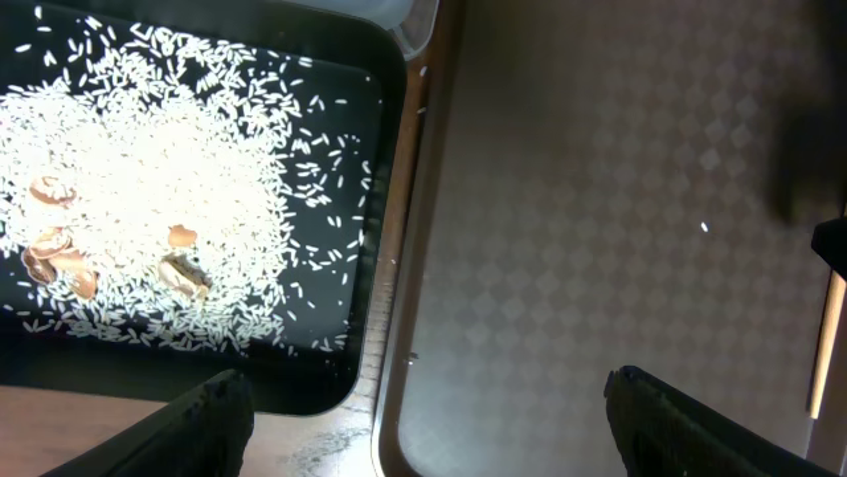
Lining my fingers up with the tray near (301,375) takes a sideways move of 7 centimetres to the left.
The axial distance from the jaws to the tray near (301,375) is 11 centimetres.
